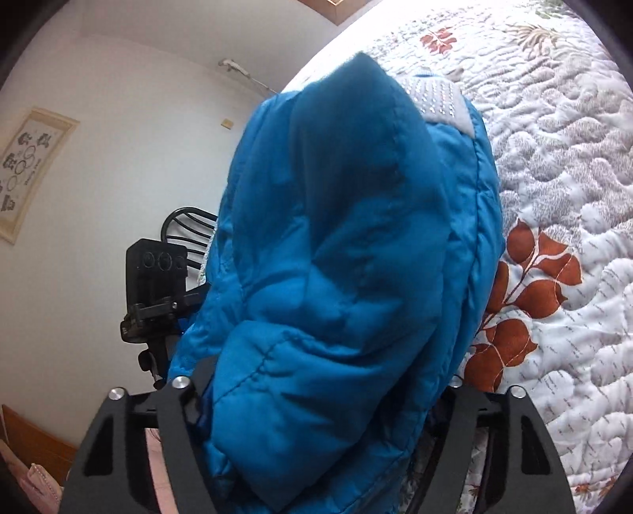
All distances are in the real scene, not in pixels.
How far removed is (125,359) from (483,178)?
5.013ft

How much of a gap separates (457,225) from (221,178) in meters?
1.72

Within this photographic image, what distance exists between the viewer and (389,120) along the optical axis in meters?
0.05

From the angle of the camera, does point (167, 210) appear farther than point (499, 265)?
Yes

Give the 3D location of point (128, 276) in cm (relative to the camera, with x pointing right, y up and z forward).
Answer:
(-21.0, -0.8, 21.3)

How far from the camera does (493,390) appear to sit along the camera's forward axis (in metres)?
0.07

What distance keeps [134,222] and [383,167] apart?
5.022 ft

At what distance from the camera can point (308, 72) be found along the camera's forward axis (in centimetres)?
73.8

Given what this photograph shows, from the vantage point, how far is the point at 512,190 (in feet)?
0.30

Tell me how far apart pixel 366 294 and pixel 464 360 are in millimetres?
78

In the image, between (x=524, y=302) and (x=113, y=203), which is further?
(x=113, y=203)

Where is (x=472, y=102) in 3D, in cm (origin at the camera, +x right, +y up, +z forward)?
(11.7, 12.5, 12.1)

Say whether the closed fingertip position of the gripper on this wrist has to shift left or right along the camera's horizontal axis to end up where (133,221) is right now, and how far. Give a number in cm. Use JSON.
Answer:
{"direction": "left", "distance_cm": 107.1}

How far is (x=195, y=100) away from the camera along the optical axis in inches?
54.96

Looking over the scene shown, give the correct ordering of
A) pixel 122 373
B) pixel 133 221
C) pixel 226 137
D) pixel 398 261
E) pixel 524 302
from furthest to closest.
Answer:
pixel 226 137 > pixel 133 221 > pixel 122 373 > pixel 524 302 > pixel 398 261

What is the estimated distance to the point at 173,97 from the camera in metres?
1.28

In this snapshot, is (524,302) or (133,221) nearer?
(524,302)

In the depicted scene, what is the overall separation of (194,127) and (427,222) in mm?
1924

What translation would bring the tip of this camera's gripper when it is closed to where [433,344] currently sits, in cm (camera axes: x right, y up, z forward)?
(3.1, 1.6, -7.0)

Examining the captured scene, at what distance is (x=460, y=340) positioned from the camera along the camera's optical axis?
0.212 ft

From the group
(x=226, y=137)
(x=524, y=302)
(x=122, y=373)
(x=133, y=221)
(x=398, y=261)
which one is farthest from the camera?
(x=226, y=137)

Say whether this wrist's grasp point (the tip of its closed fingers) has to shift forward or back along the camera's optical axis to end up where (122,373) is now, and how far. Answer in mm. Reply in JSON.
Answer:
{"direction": "forward", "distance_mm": 805}

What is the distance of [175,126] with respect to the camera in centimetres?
130.1

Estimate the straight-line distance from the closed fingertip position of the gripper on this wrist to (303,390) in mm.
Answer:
74

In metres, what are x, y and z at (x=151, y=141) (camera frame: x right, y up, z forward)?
(-1.105, 0.859, 1.190)

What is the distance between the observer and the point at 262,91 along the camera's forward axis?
5.366 ft

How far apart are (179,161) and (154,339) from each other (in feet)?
5.15
